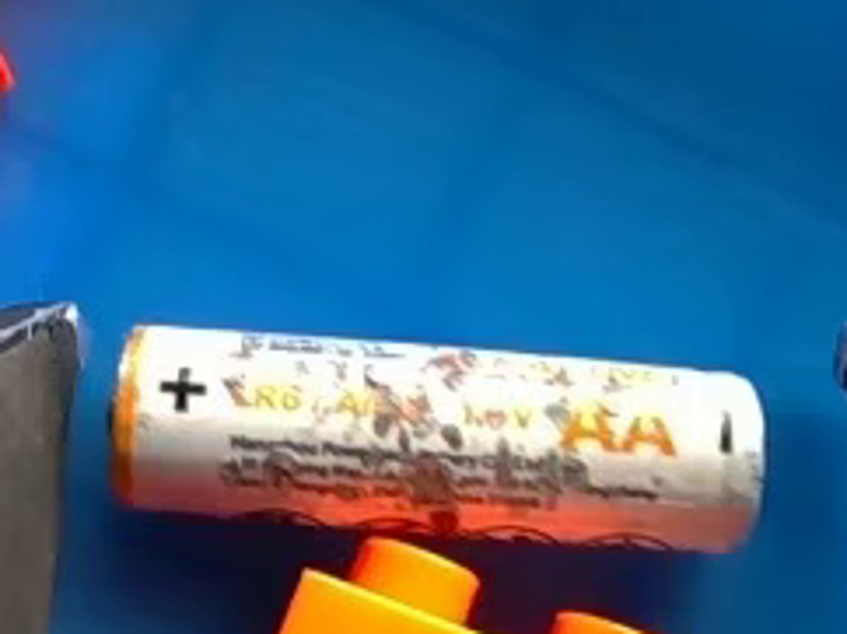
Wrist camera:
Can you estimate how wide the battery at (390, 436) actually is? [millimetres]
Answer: For the battery at (390, 436), the width is 15 mm.
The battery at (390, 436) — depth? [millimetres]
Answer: The z-distance from the camera to the battery at (390, 436) is 104 mm.
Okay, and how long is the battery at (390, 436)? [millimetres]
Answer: The maximum extent of the battery at (390, 436) is roughly 49 mm.
